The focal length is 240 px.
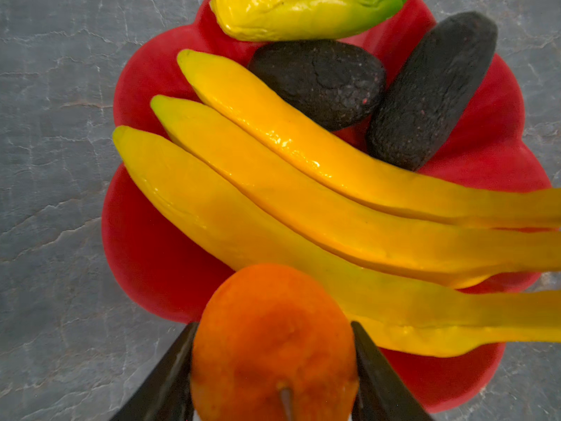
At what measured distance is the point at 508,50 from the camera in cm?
23.0

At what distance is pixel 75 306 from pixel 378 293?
0.187m

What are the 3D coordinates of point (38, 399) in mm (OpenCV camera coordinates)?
(-147, 107, 139)

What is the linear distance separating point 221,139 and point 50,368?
0.558 ft

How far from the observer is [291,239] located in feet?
0.419

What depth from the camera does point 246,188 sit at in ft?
0.417

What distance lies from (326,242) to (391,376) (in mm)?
72

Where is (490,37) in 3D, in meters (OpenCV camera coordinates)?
(0.120, -0.093, 0.138)

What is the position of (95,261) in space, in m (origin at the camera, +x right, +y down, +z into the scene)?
(-0.127, 0.033, 0.157)

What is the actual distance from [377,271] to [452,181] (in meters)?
0.092

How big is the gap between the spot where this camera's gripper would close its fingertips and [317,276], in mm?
41

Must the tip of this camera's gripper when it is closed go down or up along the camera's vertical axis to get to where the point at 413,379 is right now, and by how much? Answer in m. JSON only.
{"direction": "down", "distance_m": 0.028}

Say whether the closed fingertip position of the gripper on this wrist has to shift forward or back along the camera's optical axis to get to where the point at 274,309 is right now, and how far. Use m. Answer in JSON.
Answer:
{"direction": "back", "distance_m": 0.017}

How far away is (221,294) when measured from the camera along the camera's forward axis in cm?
8.6

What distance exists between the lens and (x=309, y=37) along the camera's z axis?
5.65 inches

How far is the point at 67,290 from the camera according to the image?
152 mm

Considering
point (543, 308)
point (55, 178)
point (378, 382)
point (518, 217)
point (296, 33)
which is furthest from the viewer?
point (55, 178)

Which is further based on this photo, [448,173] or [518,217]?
[448,173]

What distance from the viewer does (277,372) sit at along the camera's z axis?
2.75 inches

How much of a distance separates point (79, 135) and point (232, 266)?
16.1 cm

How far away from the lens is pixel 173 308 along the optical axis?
0.363 ft

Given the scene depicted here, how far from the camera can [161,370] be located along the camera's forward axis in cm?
7.0

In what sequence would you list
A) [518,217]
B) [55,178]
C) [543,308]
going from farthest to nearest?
[55,178] > [518,217] > [543,308]

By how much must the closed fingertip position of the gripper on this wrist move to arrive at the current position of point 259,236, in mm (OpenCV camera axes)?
(-6, -36, 27)

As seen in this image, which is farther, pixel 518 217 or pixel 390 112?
pixel 390 112

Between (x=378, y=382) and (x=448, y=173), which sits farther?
(x=448, y=173)

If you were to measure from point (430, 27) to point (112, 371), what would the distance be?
0.971 feet
